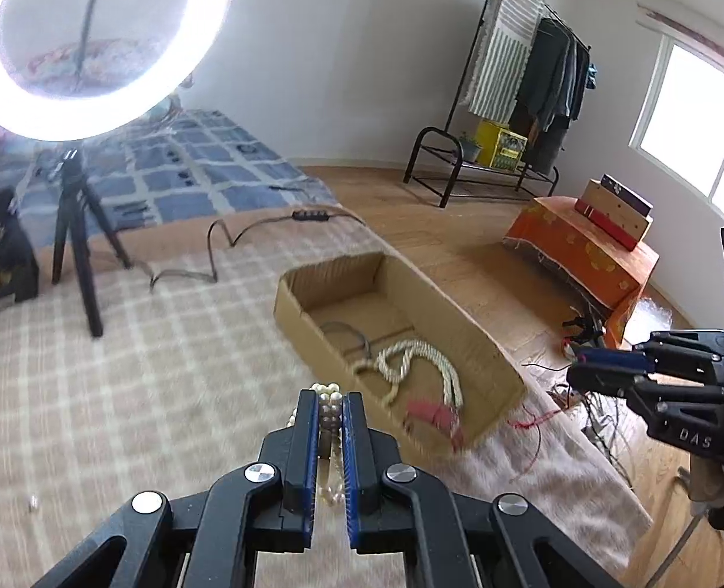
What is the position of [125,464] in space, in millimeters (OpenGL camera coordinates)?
(-195, -142, -231)

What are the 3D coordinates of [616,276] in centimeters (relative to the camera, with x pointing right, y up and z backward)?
(112.2, 8.8, -130.9)

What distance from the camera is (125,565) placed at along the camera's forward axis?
4.1 cm

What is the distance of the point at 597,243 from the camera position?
1392 mm

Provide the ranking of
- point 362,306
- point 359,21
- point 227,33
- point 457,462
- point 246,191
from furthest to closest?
point 359,21 > point 227,33 > point 246,191 > point 362,306 > point 457,462

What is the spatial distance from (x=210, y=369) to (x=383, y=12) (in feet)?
6.403

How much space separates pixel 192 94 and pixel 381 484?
167.9 centimetres

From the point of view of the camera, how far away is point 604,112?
2.277 m

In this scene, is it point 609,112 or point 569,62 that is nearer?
point 569,62

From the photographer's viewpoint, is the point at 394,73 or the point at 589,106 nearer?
the point at 394,73

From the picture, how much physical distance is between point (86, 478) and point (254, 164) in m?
0.841

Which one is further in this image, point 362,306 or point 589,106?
point 589,106

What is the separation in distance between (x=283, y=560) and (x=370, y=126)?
2102 millimetres

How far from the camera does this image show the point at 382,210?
1.654m

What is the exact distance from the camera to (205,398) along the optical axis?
31.0cm

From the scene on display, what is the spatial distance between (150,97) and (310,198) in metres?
0.506

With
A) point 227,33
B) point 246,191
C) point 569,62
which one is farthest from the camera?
point 569,62

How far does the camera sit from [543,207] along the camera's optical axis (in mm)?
1532

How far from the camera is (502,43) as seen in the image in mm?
1550

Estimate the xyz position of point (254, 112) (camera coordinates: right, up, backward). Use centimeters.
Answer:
(-49.0, 87.2, -151.6)

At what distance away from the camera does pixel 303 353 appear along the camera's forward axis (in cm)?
37.7

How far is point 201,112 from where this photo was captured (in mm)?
1278

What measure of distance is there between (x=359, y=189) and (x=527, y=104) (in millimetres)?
1269
